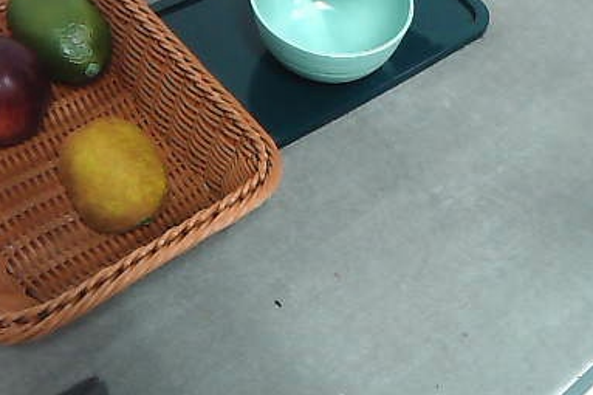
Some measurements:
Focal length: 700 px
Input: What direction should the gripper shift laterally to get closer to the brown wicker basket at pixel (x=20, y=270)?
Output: left
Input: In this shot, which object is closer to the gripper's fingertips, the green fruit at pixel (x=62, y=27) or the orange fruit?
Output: orange fruit
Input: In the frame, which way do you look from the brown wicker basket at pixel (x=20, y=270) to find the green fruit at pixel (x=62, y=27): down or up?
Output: up
